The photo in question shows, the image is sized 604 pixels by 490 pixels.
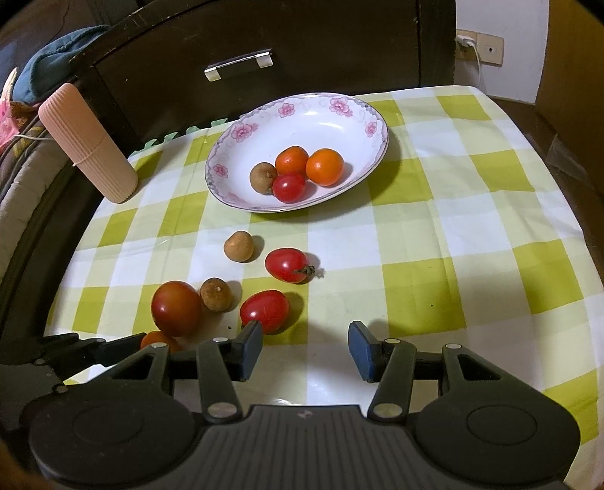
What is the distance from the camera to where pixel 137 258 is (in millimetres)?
267

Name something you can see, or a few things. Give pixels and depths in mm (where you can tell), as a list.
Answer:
- tablecloth (453, 245): 198 mm
- cherry tomato (264, 310): 184 mm
- held orange (154, 339)

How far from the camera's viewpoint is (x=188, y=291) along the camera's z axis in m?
0.196

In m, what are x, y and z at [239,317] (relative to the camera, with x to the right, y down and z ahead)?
(-0.051, 0.043, 0.212)

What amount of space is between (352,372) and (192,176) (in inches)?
11.13

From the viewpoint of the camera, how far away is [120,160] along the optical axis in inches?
11.54

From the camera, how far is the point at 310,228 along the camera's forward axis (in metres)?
0.237

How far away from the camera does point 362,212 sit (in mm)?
232

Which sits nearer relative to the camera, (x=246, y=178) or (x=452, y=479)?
(x=452, y=479)

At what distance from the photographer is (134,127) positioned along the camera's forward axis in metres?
0.369

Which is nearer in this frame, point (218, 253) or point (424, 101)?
point (218, 253)

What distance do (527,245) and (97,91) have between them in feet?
1.931

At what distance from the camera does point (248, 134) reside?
0.298 meters

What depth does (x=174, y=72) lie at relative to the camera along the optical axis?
294mm

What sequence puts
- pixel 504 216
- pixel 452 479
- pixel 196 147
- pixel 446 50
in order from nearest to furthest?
pixel 452 479
pixel 504 216
pixel 446 50
pixel 196 147

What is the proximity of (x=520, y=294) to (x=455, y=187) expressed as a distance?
0.110 metres

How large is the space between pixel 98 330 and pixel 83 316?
0.129ft

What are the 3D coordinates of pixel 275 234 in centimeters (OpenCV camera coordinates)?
(-2.5, -2.4, 24.3)
